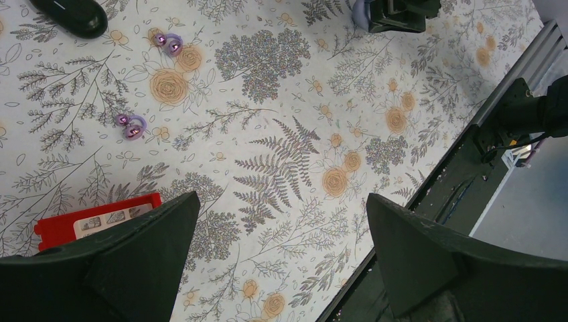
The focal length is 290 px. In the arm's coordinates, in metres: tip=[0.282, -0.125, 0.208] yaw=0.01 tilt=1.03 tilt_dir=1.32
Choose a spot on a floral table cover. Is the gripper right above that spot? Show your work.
Floral table cover: pixel (306, 112)
Going straight down, the gripper lands at: (216, 196)
Offset right in the picture: about 0.115 m
Offset up in the picture: about 0.111 m
Picture right, in the arm's axes = (cos(yaw), sin(yaw)) = (cos(0.01), sin(0.01)) = (1.000, 0.010)
Picture up, in the arm's axes = (-sin(yaw), cos(yaw)) = (-0.010, 1.000)
Move = offset right * picture right + offset up * picture up = 0.115 * (1.000, 0.010) + 0.111 * (-0.010, 1.000) = (0.114, 0.112) m
Goal = tip + move = (0.282, -0.125) + (0.114, 0.112) = (0.396, -0.013) m
Length of the move = sqrt(0.114^2 + 0.112^2) = 0.160 m
Lined up (within 0.02 m)? 0.160 >= 0.02, so no
